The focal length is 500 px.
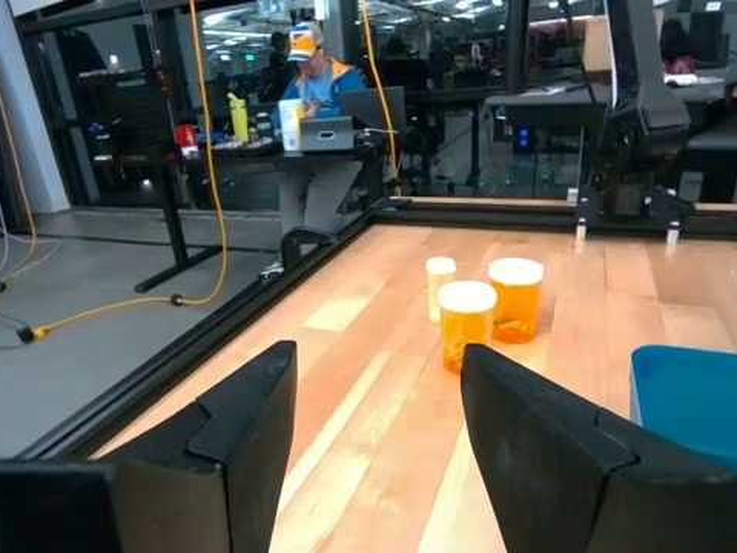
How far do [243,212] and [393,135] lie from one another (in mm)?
2003

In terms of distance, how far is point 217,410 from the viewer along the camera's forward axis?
7.1 centimetres

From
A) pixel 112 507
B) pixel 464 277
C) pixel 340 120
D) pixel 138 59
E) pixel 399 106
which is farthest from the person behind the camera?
pixel 138 59

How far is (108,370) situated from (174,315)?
52.2 cm

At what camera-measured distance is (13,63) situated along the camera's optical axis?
3766 millimetres

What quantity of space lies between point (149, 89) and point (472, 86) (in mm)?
1824

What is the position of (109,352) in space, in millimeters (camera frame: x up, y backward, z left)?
(-351, -2210, 1195)

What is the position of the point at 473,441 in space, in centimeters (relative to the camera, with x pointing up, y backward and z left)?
(-3.2, -9.8, -2.0)

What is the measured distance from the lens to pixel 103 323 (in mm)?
2506

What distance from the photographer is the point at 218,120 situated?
2550 millimetres

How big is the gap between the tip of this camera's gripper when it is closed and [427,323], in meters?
0.389

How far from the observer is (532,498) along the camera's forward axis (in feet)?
0.250

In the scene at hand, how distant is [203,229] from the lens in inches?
149.89

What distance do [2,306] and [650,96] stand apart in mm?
3332

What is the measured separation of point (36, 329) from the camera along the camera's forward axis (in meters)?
2.461

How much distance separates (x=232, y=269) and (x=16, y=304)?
127.9cm

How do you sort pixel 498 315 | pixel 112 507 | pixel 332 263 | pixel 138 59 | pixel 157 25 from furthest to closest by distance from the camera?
pixel 138 59 → pixel 157 25 → pixel 332 263 → pixel 498 315 → pixel 112 507

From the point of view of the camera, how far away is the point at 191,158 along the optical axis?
2.334 m

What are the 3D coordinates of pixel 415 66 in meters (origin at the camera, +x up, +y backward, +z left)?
(1.263, -3.024, -0.276)

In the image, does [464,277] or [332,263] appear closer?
[464,277]

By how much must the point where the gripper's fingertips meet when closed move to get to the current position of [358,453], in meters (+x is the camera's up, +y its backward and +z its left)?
(-0.098, -0.220, 0.010)

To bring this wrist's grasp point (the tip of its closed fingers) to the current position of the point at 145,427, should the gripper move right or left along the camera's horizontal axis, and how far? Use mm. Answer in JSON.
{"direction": "left", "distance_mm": 169}

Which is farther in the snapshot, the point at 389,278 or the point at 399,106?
the point at 399,106

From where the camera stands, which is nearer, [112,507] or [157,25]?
[112,507]

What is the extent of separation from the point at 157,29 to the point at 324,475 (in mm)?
3104

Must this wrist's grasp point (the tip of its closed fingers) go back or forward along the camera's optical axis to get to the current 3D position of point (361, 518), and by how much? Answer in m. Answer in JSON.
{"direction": "forward", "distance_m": 0.171}

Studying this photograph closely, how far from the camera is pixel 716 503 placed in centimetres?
4.4
